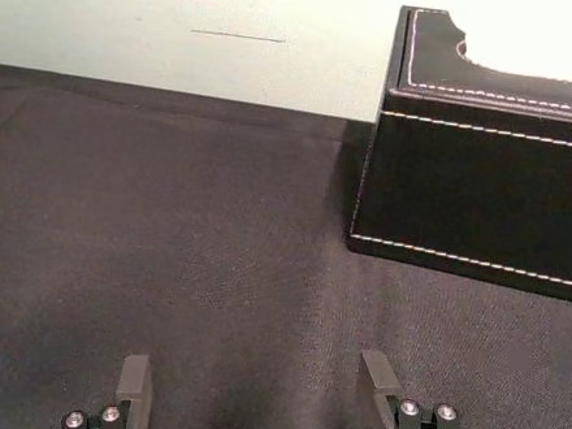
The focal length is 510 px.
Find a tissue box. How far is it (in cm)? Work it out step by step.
Location: (498, 174)
Edge pixels: (489, 280), (535, 78)
Span in pixels = sqrt((535 - 489)**2 + (280 - 78)**2) = 207 px
Actual span ~ 10.0 cm
Depth = focal length * actual span / span in pixels = 510 * 10.0 / 207 = 24.6 cm
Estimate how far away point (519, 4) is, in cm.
53.0
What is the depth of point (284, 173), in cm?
33.5
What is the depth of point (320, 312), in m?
0.25
